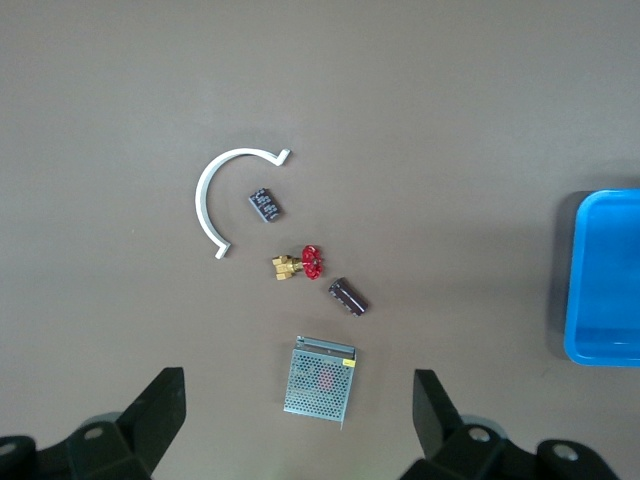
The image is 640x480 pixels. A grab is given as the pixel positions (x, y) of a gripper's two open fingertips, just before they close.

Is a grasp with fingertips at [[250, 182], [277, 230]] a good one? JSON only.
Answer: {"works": true}

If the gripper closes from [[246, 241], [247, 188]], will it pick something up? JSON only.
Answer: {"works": false, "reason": "slips"}

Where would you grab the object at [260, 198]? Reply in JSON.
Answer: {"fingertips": [[254, 213], [279, 195]]}

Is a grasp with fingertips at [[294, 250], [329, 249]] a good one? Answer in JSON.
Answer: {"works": true}

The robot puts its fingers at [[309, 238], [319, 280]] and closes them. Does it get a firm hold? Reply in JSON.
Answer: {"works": true}

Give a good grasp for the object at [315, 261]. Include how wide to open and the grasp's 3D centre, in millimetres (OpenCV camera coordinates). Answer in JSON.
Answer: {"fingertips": [[299, 263], [325, 256]], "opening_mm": 43, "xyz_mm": [-17, 24, 600]}

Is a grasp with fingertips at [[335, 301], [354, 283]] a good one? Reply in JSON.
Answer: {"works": true}

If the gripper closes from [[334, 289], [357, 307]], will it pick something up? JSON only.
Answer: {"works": false, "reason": "too_narrow"}

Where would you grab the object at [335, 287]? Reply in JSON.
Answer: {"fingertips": [[338, 305], [358, 285]]}

